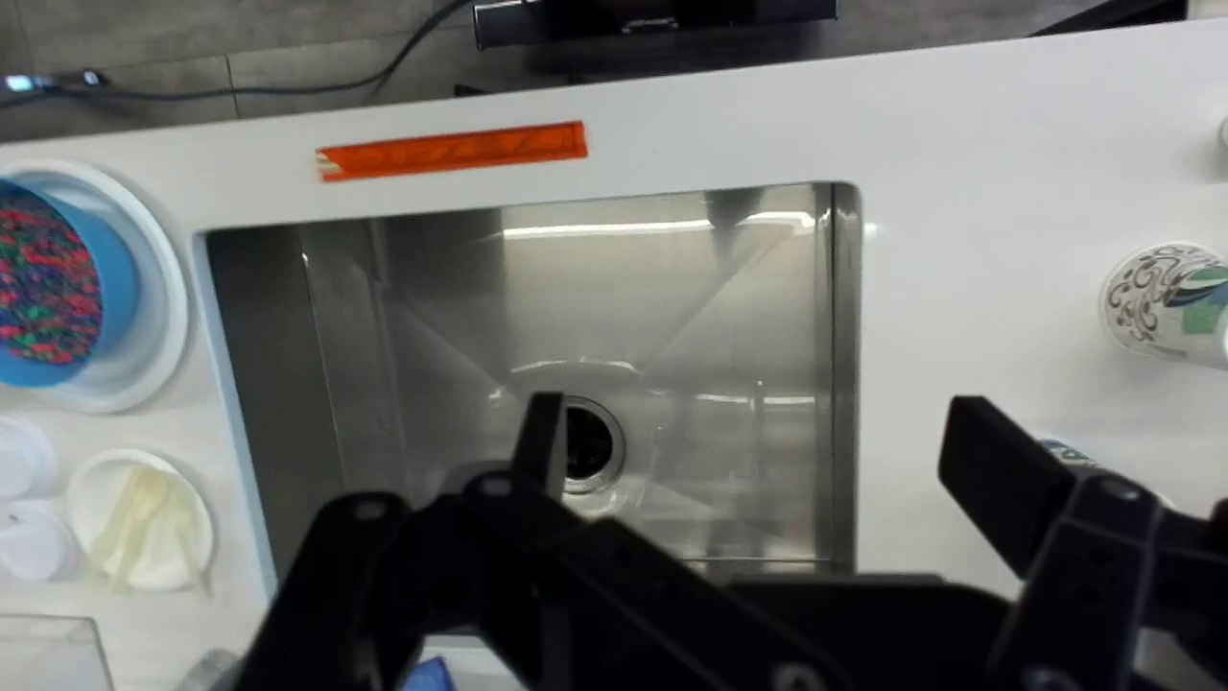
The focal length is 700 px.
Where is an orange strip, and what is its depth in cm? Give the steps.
Location: (451, 152)
Edge pixels: (317, 167), (585, 139)
Span in pixels = sqrt((585 - 317)^2 + (167 - 139)^2) = 269 px
Real span: about 22.8 cm
Distance = focal length * real span / span in pixels = 700 * 22.8 / 269 = 59.3 cm
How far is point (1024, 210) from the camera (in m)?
0.50
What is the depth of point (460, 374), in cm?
79.5
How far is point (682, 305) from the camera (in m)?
0.73
